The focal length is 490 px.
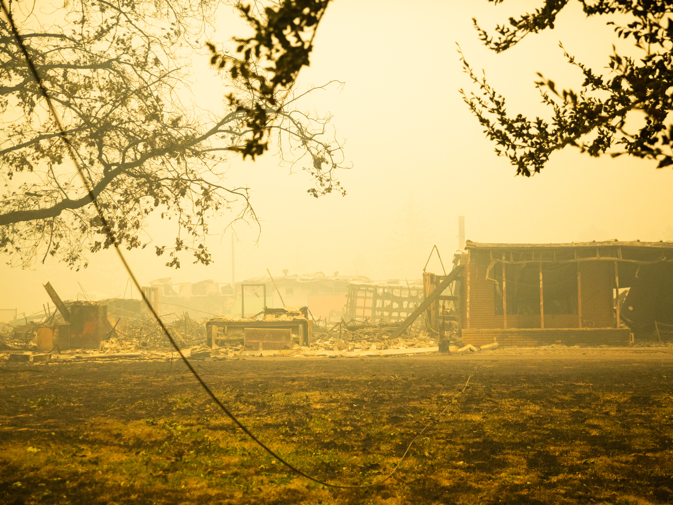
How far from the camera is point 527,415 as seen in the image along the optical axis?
7.86 m

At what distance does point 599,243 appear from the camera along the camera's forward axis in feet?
66.6

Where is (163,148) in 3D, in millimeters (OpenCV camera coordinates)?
(-3369, -2028, 9679)

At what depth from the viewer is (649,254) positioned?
70.7 feet

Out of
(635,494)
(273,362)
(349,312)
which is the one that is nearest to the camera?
(635,494)

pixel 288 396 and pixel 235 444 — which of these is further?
pixel 288 396

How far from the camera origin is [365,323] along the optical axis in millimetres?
25328

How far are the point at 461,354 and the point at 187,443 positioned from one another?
562 inches

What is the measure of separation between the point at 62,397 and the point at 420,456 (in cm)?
702

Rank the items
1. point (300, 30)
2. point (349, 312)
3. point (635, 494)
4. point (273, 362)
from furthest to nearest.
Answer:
1. point (349, 312)
2. point (273, 362)
3. point (635, 494)
4. point (300, 30)

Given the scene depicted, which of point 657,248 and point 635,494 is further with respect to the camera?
point 657,248

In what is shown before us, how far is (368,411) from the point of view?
8.35m

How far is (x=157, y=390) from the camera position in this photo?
34.1ft

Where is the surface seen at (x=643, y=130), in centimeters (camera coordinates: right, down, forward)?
(258, -103, 414)

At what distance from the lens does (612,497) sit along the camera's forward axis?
15.5 ft

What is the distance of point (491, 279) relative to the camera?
20.7 meters

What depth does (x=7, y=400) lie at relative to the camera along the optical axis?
891cm

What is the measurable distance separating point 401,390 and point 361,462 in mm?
4587

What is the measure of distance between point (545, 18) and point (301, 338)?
17729mm

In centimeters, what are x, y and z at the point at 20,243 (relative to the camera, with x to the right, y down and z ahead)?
(-668, -20, 1053)

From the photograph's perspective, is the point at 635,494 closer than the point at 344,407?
Yes

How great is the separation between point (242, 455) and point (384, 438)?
1.95 meters

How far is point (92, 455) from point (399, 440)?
3773mm
